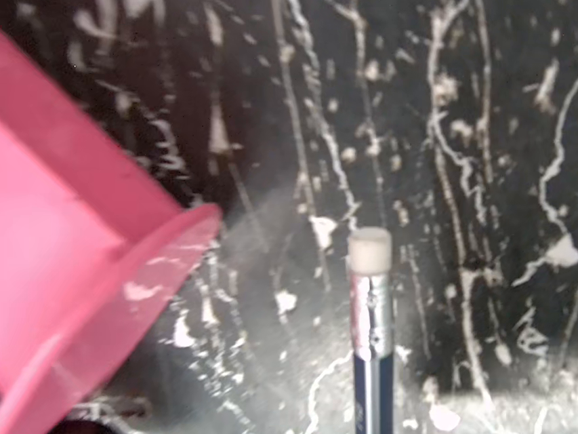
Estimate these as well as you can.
> I'm checking: point <518, 285> further than 2 inches from the camera? Reply YES or NO.
YES
> Camera distance of point <521, 135>? Reply in plain English.
It's 3.3 inches away.
> Estimate the depth separation of point <188, 200> relative to point <561, 245>. Reply in plain English.
It's 1.5 inches farther away.
> Looking at this photo, what's the depth of point <433, 17>? Reply in plain English.
Around 3.4 inches.
> Give the depth of point <364, 224> relative to the camera. Reply in plain English.
Roughly 4.1 inches.
> So how far away from us is point <492, 280> in this picture? Reply in plain English.
Roughly 3.7 inches from the viewpoint.
